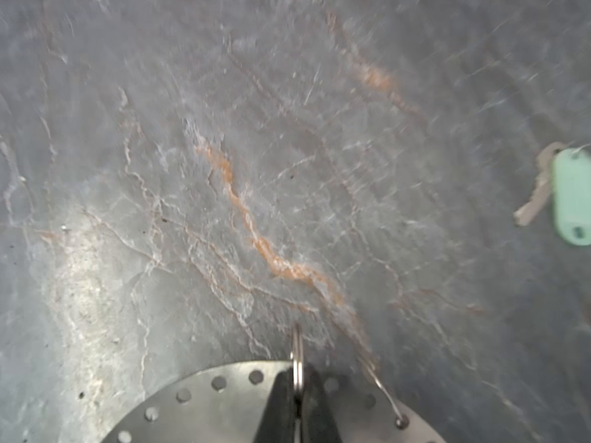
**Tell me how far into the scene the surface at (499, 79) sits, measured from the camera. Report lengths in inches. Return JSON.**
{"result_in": 7.7}

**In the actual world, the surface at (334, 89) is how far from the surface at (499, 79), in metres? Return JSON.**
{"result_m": 0.098}

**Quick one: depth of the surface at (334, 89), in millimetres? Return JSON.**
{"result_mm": 189}

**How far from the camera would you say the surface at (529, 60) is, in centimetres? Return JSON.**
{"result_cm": 20.0}

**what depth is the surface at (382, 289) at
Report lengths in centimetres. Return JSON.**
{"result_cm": 16.3}

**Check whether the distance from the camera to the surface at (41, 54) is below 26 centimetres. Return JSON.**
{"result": true}

